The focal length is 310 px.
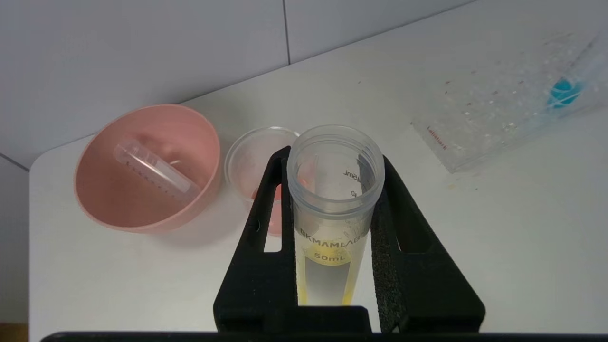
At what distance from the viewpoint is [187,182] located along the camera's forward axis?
35.5 centimetres

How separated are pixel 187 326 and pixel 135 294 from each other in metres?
0.071

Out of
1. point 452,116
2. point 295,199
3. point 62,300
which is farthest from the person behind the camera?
point 452,116

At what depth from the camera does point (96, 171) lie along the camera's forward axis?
33.3 cm

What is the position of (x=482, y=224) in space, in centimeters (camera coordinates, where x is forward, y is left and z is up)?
(34.6, -20.6, -6.3)

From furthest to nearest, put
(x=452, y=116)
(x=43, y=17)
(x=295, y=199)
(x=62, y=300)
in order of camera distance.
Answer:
(x=452, y=116)
(x=62, y=300)
(x=43, y=17)
(x=295, y=199)

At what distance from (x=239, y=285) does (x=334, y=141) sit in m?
0.065

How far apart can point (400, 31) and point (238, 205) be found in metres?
0.385

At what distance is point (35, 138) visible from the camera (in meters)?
0.389

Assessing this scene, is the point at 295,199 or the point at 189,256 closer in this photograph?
the point at 295,199

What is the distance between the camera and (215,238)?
0.357m

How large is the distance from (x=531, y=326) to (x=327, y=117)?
32.2 cm

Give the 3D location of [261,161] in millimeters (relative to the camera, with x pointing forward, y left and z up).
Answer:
(325, 42, 7)

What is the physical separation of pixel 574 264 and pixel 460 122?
0.201 m

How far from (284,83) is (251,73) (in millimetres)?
54

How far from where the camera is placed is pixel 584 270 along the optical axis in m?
0.316

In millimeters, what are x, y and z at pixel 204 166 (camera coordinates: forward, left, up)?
(375, 117, 3)

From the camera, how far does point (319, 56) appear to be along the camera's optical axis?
48.4cm

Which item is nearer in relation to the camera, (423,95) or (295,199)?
(295,199)

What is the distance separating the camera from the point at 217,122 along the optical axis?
0.433m

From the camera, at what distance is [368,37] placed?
507 millimetres

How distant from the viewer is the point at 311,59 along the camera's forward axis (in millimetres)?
482

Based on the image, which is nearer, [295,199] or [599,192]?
[295,199]
